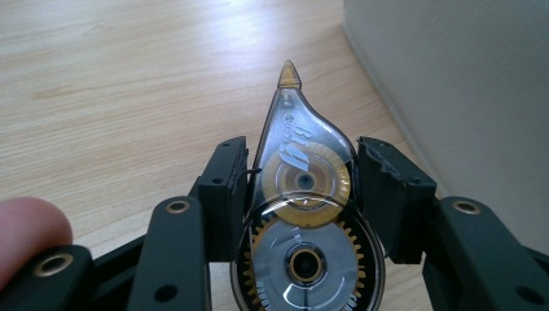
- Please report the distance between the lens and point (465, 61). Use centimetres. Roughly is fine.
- 11 cm
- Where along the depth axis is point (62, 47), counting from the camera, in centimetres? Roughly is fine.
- 20 cm
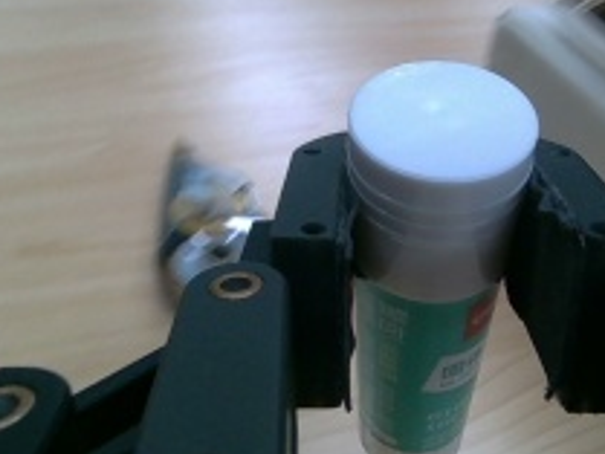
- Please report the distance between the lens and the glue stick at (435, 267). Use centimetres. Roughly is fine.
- 9 cm
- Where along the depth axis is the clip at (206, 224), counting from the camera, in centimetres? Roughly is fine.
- 26 cm
